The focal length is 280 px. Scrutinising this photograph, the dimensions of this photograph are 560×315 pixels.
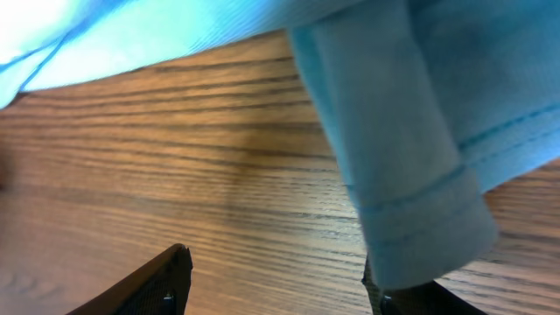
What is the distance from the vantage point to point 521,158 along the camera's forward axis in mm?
71

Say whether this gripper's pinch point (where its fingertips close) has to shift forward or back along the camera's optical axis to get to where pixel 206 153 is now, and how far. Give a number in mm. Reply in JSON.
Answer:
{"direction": "forward", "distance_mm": 19}

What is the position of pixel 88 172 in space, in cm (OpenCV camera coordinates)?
(-10.0, 0.9, 14.9)

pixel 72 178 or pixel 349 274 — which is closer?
pixel 349 274

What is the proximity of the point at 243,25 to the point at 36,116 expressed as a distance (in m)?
0.136

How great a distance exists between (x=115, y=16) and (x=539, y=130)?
0.410 ft

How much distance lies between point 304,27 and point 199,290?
0.141 m

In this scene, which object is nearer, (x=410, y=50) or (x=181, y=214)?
(x=410, y=50)

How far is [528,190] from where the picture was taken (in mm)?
76

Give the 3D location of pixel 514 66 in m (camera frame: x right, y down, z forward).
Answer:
(0.053, -0.020, 0.063)

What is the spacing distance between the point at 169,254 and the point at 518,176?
10.0 centimetres

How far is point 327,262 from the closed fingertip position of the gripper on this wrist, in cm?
2.7

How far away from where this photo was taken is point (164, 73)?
0.107 m

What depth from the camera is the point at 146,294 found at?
0.216 feet

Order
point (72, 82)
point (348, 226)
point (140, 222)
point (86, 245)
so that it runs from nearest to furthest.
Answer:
1. point (348, 226)
2. point (72, 82)
3. point (140, 222)
4. point (86, 245)

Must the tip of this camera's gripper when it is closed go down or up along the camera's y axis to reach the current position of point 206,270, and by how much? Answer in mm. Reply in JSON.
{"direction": "down", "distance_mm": 23}

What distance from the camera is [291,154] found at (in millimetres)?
99

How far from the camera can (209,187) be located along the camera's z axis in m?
0.120

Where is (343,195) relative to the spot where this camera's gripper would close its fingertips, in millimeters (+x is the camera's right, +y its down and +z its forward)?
(23, -21, 3)

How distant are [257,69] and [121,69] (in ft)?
0.187

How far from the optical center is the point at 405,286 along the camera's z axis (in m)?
0.067

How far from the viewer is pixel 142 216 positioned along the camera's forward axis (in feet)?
0.478

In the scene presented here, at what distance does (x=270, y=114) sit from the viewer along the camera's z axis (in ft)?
0.316

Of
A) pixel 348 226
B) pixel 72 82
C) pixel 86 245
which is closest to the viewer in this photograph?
pixel 348 226

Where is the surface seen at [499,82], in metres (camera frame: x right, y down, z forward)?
(0.051, -0.017, 0.065)

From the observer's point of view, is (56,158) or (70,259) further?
(70,259)

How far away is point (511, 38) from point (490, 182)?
0.117 feet
